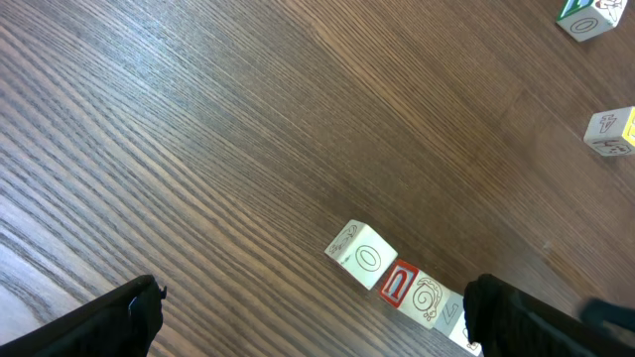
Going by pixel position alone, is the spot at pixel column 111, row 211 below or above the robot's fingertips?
Above

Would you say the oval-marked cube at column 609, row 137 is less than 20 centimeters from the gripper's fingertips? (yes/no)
No

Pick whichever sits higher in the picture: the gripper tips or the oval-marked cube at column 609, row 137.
The oval-marked cube at column 609, row 137

